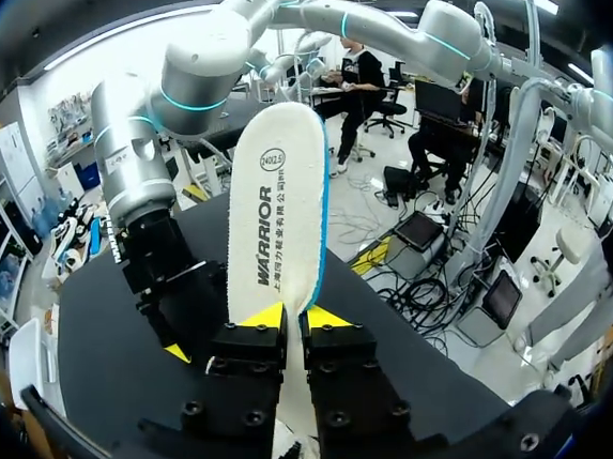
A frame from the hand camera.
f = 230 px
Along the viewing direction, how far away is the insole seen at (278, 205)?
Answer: Approximately 0.117 m.
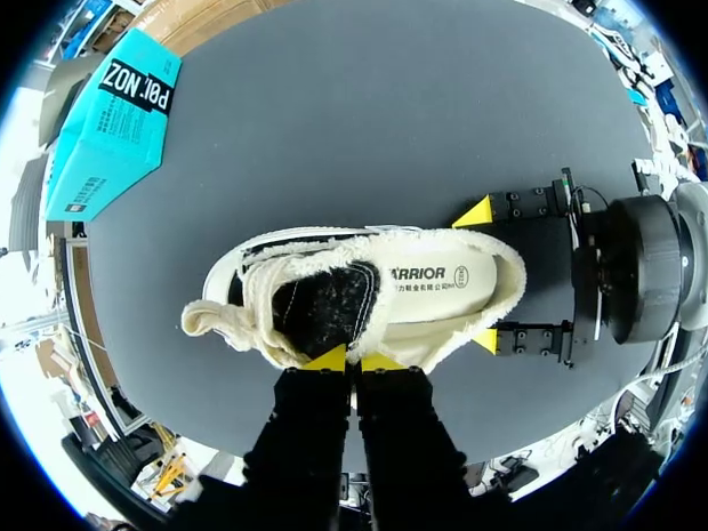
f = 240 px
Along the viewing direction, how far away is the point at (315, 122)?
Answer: Approximately 0.200 m.
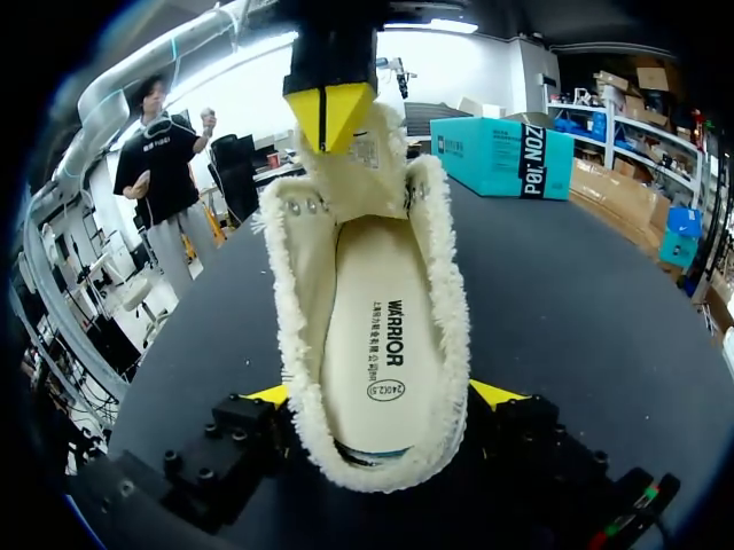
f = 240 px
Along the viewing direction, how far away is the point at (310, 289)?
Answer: Approximately 0.117 m.
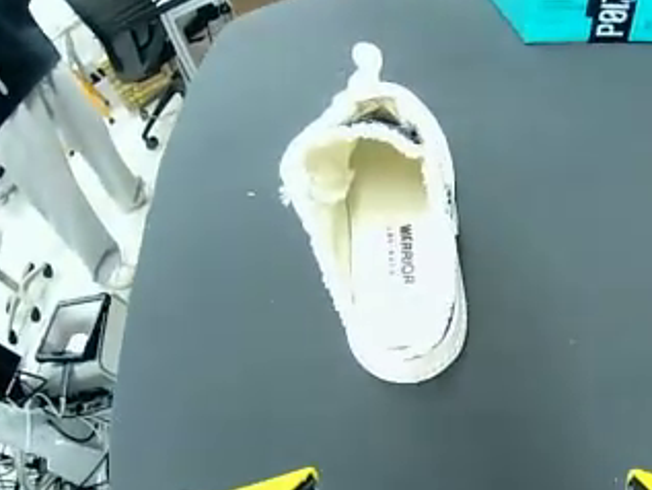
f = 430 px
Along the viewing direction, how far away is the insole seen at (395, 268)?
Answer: Approximately 0.284 m.
